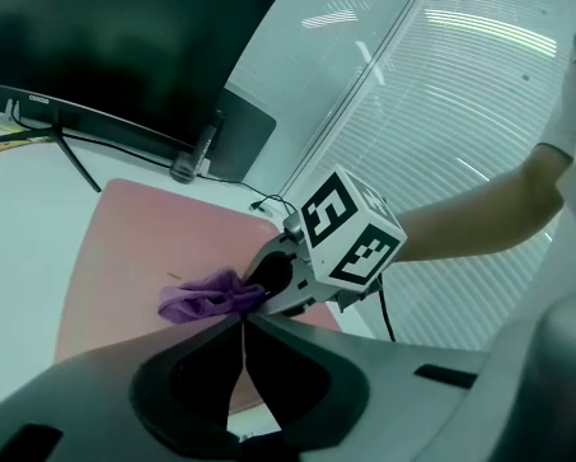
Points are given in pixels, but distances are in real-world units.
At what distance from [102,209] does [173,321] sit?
0.213 meters

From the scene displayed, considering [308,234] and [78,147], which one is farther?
[78,147]

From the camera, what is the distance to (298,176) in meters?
0.762

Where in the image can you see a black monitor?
(107, 33)

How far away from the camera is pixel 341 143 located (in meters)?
0.686

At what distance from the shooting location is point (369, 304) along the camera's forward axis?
0.529 m

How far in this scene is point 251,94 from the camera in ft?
1.581

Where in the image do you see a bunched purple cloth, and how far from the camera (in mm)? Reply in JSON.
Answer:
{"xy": [210, 297], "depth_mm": 188}

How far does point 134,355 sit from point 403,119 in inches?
30.01

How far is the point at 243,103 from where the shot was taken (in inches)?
17.19

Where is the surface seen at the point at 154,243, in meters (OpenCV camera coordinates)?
(-0.198, 0.022, 0.243)

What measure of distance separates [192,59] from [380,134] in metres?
0.589

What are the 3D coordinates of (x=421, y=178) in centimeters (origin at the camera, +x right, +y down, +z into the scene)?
(37.7, -13.7, 49.3)

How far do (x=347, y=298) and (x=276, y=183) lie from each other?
0.619 m

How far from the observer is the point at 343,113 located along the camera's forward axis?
0.662 metres

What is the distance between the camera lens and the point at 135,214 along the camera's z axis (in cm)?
25.2

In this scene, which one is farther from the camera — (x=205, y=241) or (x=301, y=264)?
(x=205, y=241)

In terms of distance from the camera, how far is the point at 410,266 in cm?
48.2
